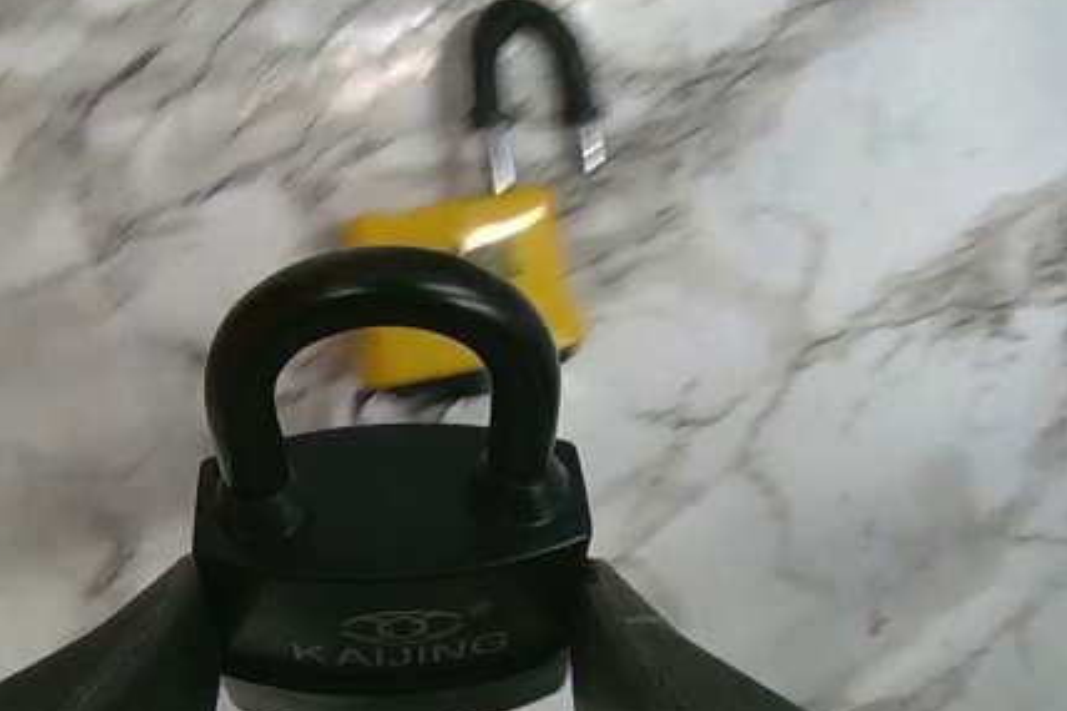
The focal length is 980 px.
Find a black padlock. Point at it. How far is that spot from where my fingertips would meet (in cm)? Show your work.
Where the fingertips would meet: at (401, 582), depth ≈ 14.9 cm
Black padlock: at (387, 510), depth ≈ 13.2 cm
Ahead = object depth − fingertip depth = 13.2 − 14.9 = -1.7 cm
Right of the fingertips ≈ -0.1 cm
Down from the fingertips ≈ -1.2 cm
Total distance = √(ahead² + right² + down²) = √((-1.7)² + (-0.1)² + (-1.2)²) = 2.1 cm
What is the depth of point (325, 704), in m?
0.135
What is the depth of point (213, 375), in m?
0.114
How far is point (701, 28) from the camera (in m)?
0.231
